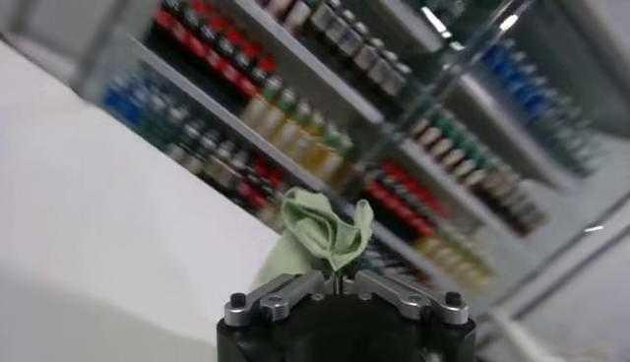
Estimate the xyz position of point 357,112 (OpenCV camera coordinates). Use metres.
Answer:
(0.201, -0.348, 1.535)

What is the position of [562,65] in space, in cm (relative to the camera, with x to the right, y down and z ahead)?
(116.2, -56.8, 151.0)

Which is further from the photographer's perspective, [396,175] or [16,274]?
[396,175]

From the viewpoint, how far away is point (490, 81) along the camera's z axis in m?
1.329

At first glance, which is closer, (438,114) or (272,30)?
(272,30)

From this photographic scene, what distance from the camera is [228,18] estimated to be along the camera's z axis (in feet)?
4.449

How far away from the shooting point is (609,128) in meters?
1.661

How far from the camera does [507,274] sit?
6.051ft

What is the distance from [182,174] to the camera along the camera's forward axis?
53.5cm

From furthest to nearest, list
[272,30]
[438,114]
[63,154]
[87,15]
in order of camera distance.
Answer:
1. [87,15]
2. [438,114]
3. [272,30]
4. [63,154]

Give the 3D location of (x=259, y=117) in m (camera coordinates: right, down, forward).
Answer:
(-0.213, -0.262, 1.240)

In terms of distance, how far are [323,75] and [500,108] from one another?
770 mm

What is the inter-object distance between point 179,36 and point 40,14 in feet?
3.534

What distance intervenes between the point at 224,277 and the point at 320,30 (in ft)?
3.374

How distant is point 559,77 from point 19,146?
6.452 feet

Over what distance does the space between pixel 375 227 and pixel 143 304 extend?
116.0 cm

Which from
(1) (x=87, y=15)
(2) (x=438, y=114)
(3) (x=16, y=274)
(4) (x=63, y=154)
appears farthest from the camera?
(1) (x=87, y=15)

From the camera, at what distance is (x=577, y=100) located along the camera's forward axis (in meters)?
1.609

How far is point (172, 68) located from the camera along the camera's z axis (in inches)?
44.26

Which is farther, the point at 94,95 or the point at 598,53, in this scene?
the point at 598,53

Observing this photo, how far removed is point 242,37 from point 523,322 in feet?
9.650

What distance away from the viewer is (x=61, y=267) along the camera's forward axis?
0.293 meters

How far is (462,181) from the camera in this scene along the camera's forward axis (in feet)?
4.739
